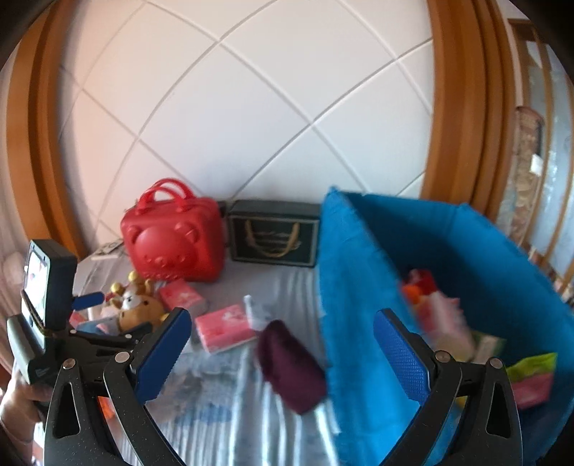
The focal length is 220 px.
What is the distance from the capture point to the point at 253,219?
2.031ft

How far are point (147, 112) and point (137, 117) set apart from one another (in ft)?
0.142

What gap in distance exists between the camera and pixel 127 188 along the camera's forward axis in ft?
2.183

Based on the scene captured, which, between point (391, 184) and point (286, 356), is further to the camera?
point (391, 184)

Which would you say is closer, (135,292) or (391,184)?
(135,292)

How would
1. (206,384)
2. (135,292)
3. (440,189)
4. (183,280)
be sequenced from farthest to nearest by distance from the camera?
(440,189)
(183,280)
(135,292)
(206,384)

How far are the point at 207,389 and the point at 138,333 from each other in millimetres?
252

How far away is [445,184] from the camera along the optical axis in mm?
617

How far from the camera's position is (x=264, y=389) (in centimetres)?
35.4

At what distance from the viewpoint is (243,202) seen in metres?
0.685

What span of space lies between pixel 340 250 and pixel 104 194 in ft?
2.954

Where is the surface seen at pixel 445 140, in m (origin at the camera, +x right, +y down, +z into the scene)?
(0.541, -0.348, 0.530)

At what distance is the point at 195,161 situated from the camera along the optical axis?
2.138 ft

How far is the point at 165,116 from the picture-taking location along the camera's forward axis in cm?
55.8

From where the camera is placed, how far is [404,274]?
0.498 m

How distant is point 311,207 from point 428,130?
556mm

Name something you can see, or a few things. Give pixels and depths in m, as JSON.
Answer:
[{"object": "blue bin", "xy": [359, 286], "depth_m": 0.240}, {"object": "tabletop", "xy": [279, 282], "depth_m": 0.625}, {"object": "maroon cloth", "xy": [290, 365], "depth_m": 0.362}, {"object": "dark box", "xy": [274, 232], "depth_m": 0.632}, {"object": "red bag", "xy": [172, 236], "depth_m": 0.500}]

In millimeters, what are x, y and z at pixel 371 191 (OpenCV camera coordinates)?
(321, -190, 739)
